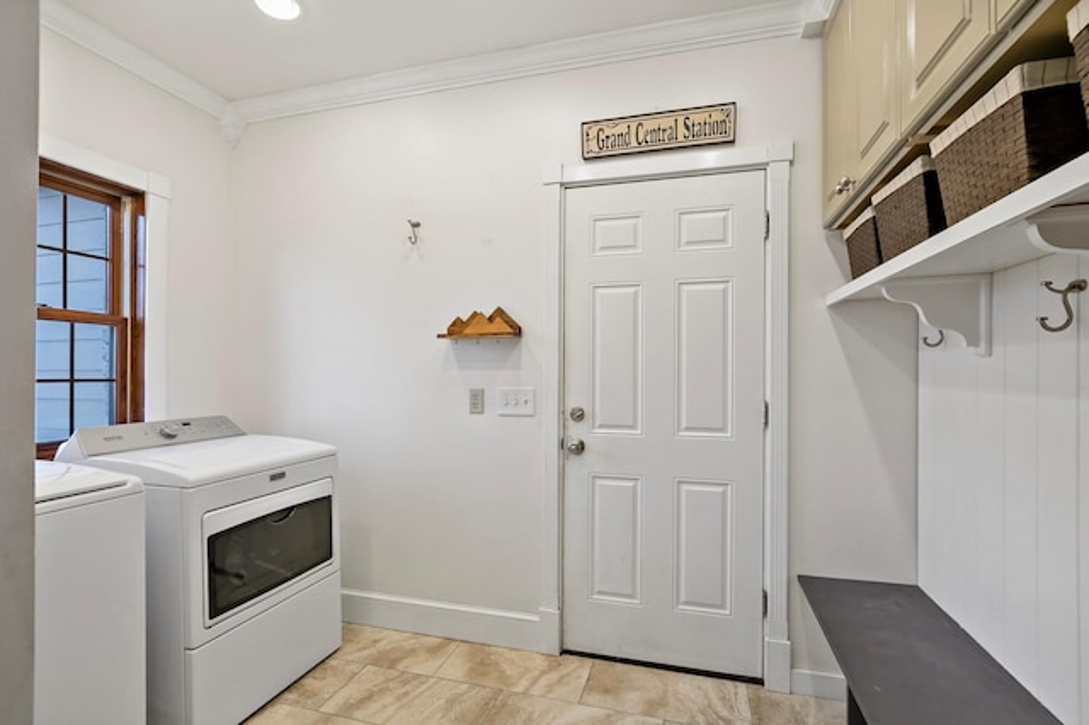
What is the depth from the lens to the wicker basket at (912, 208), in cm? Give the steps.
Edge pixels: (928, 156), (882, 261)
True size across the line of sight ≈ 27.3 cm
Size in pixels = √((928 - 882)² + (261 - 156)²) = 115 px
Focal length ≈ 540 px
Distance from the camera = focal length · true size / size in pixels = 540 · 27.3 / 115 = 128.2 cm
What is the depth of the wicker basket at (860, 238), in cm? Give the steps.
Edge pixels: (870, 206), (852, 278)
True size across the line of sight ≈ 23.4 cm
Size in pixels = √((870 - 852)² + (278 - 206)²) = 74 px
Distance from the camera = focal length · true size / size in pixels = 540 · 23.4 / 74 = 170.8 cm
